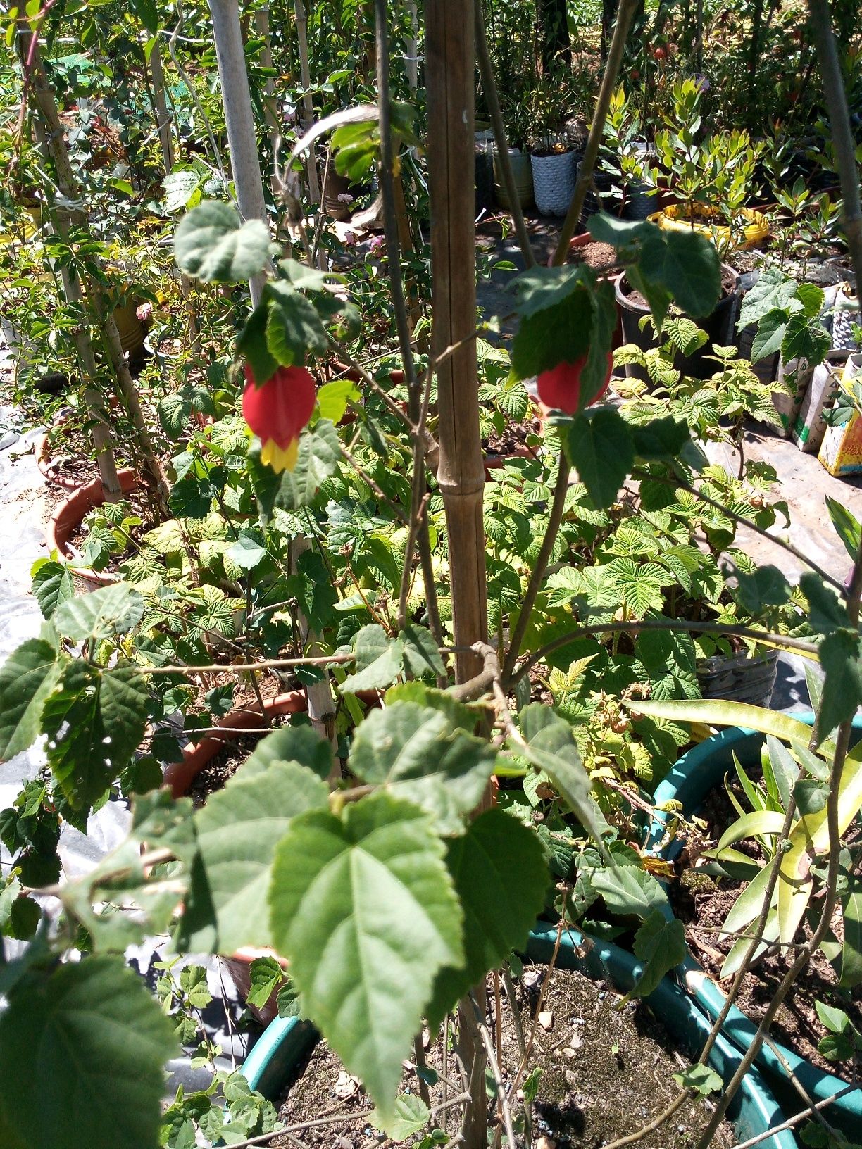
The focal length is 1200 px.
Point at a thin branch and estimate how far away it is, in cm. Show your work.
Pixel: (662, 625)
Edges: (503, 678), (816, 643)
Size in pixels = √((816 - 503)² + (678 - 643)²) = 315 px
True size ≈ 21.0 cm
Depth = focal length × true size / size in pixels = 1200 × 21.0 / 315 = 80.0 cm
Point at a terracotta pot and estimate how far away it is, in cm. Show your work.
Pixel: (76, 518)
Edges: (72, 574), (98, 479)
Size in pixels = √((98 - 72)² + (574 - 479)²) = 98 px
True size ≈ 17.3 cm
Depth = focal length × true size / size in pixels = 1200 × 17.3 / 98 = 211.8 cm
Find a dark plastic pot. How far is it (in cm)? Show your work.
Pixel: (707, 324)
Edges: (623, 329), (734, 334)
Size in pixels = √((734 - 623)² + (334 - 329)²) = 111 px
True size ≈ 25.4 cm
Depth = focal length × true size / size in pixels = 1200 × 25.4 / 111 = 274.6 cm
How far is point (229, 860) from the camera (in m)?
0.660
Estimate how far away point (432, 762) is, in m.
0.681
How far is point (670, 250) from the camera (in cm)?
71.3
